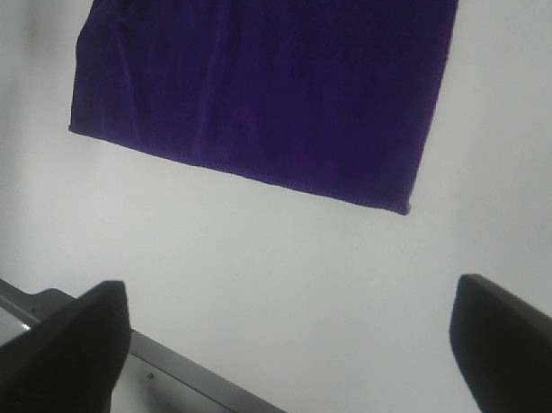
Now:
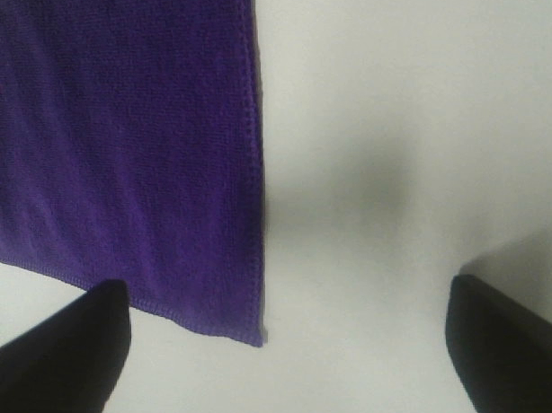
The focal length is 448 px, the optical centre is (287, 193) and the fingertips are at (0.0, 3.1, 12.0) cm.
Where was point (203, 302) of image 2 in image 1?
[373, 185]
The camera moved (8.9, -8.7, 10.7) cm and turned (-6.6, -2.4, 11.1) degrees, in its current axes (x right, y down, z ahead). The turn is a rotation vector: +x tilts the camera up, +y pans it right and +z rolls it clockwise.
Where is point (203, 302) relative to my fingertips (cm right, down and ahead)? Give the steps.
Same point in image 1: (373, 185)
Lens distortion: small
Without the rotation = (373, 185) rotated by (6.6, 2.4, -11.1) degrees = (385, 114)
Parallax in y = 114 - 302 = -188 px
Pixels from centre = 114 - 193 = -79 px
Depth = (focal length × move down - pixels from centre × move ahead) / parallax = (448 × (-8.7) - (-79) × 10.7) / (-188) = (-3897.6 - (-845.3)) / (-188) = -3052.3 / (-188) = 16.2 cm
Right of the camera = (x - centre x) × depth / focal length = (203 - 287) × 16.2 / 448 = -3.0 cm
Down from the camera = (y - centre y) × depth / focal length = (302 - 193) × 16.2 / 448 = 3.9 cm
Offset = (right, down, depth) - fingertips = (-3.0, 3.9, 16.2) - (0.0, 3.1, 12.0) = (-3.0, 0.8, 4.2) cm
Between the fingers? no
